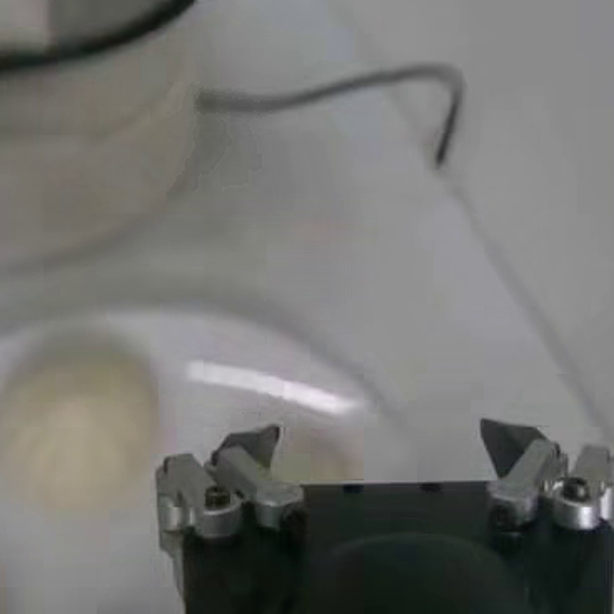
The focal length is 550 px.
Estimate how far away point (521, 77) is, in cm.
40.5
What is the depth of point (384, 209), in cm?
47.4
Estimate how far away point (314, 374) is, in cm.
34.4
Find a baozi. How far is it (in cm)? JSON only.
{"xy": [72, 417], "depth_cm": 30.4}
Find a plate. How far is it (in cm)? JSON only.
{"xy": [266, 384], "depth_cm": 34.2}
